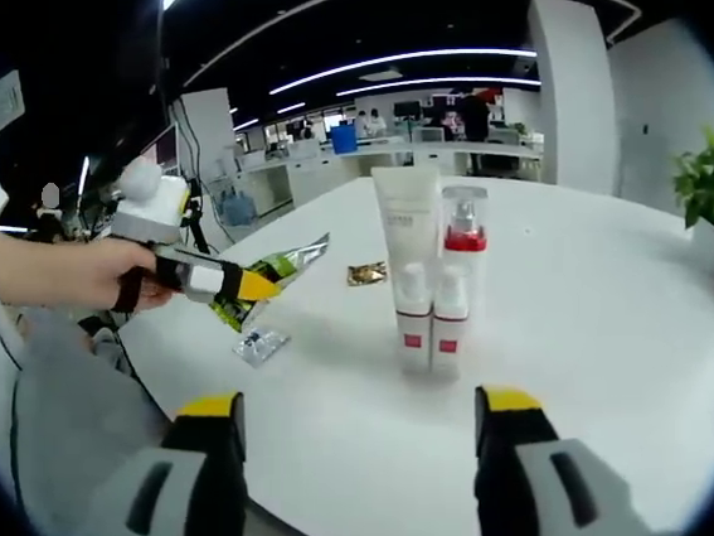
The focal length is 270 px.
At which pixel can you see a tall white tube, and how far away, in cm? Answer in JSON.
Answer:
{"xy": [407, 225], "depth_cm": 22.2}

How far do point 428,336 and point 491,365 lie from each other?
0.090m

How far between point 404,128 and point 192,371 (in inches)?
216.46

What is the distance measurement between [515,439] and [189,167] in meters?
4.705

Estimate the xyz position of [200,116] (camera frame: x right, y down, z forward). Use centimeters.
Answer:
(-264.2, -257.7, 336.1)

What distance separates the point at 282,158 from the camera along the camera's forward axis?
3.300m

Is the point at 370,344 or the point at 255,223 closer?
the point at 370,344

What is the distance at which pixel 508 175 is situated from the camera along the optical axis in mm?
2374

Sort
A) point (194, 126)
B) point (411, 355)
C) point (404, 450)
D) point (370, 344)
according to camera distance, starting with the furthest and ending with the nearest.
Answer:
point (194, 126)
point (370, 344)
point (411, 355)
point (404, 450)

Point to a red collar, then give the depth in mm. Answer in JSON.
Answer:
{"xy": [464, 238], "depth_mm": 206}

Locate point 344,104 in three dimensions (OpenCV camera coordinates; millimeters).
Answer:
(-283, -3596, 5001)

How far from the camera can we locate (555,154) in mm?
1795

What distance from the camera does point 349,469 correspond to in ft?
0.543

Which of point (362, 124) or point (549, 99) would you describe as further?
point (362, 124)

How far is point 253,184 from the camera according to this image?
11.467 feet

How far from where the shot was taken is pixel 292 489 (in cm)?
15.1

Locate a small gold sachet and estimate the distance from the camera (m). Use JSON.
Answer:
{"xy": [367, 274], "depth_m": 0.426}

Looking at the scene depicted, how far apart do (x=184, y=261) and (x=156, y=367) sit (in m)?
0.231

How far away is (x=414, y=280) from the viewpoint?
7.68 inches

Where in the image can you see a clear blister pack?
[261, 344]

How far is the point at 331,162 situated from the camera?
268.1 cm
